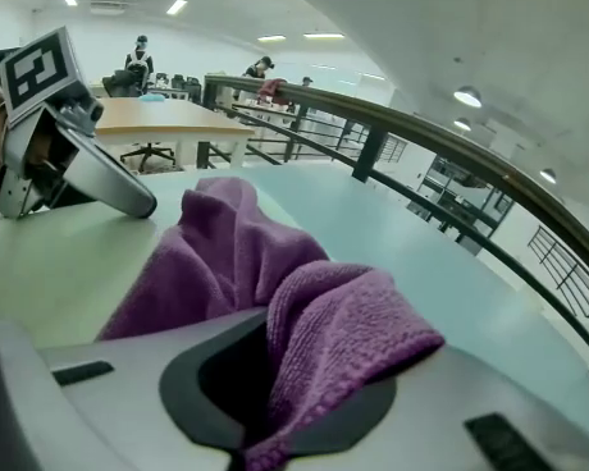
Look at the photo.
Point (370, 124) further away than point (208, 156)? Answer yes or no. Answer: no
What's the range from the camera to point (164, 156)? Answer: 71.7 inches
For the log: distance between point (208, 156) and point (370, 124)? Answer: 58.6 inches
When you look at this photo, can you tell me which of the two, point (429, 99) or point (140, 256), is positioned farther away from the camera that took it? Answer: point (429, 99)
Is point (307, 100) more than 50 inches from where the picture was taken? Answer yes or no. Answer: no
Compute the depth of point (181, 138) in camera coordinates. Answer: 26.9 inches
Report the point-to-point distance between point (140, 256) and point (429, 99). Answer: 256.5 inches
